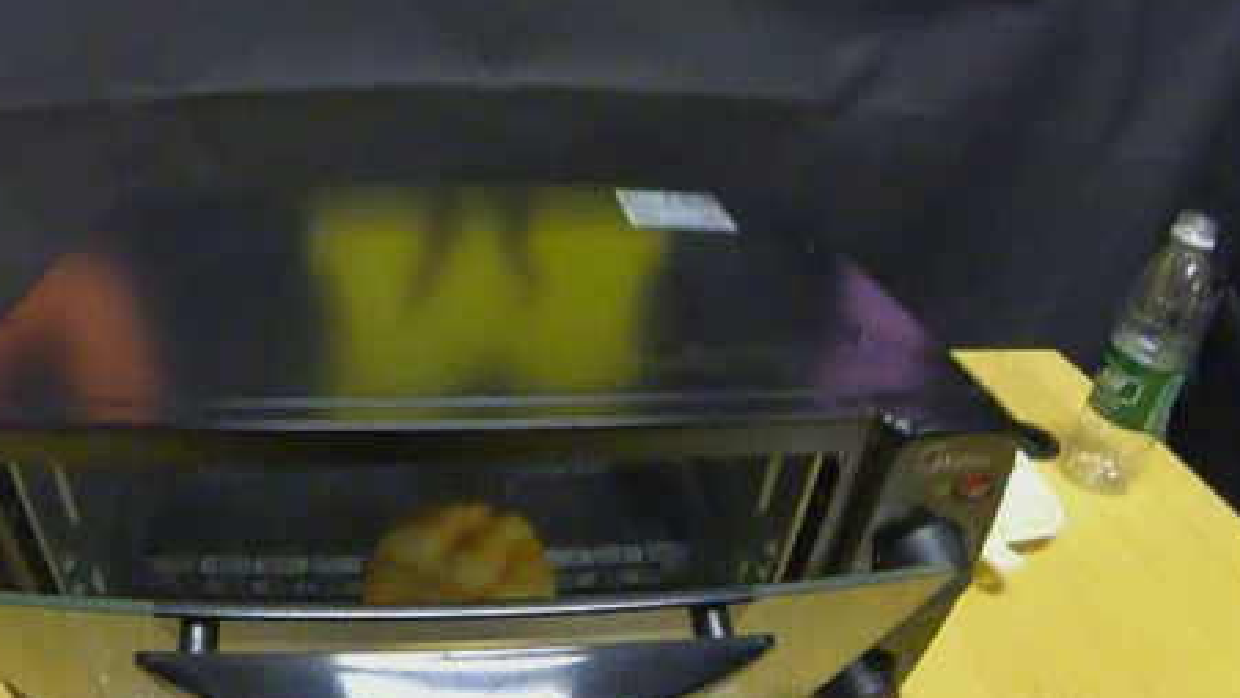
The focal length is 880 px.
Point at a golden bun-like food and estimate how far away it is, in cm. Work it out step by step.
Position in the image: (457, 553)
Opposite edges: (371, 555), (544, 550)
Size in the image = √((544 − 371)² + (555 − 550)²) = 173 px
Physical size ≈ 6.2 cm
Distance from the camera = focal length × physical size / size in the image = 880 × 6.2 / 173 = 31.5 cm
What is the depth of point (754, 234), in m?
0.35
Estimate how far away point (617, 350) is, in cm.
24.2
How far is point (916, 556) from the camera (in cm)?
23.5
